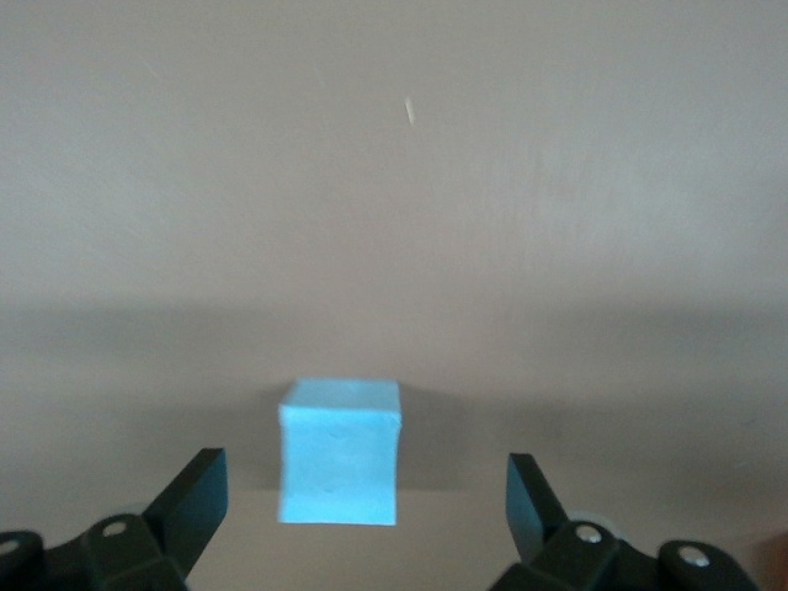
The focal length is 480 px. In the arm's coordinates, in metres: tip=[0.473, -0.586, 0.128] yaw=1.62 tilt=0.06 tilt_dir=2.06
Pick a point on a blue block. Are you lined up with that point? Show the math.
Blue block: pixel (339, 451)
Where the gripper would land: (369, 414)
Offset right in the image: about -0.016 m
Offset up in the image: about -0.016 m
Image right, in the arm's axes = (cos(yaw), sin(yaw)) = (cos(1.62), sin(1.62)) = (-0.049, 0.999)
Image up, in the arm's axes = (-sin(yaw), cos(yaw)) = (-0.999, -0.049)
Move = offset right * image right + offset up * image up = -0.016 * (-0.049, 0.999) + (-0.016) * (-0.999, -0.049) = (0.017, -0.015) m
New position = tip + move = (0.473, -0.586) + (0.017, -0.015) = (0.490, -0.601) m
Length of the move = sqrt(0.017^2 + (-0.015)^2) = 0.023 m
Lined up (within 0.02 m)? 0.023 >= 0.02, so no
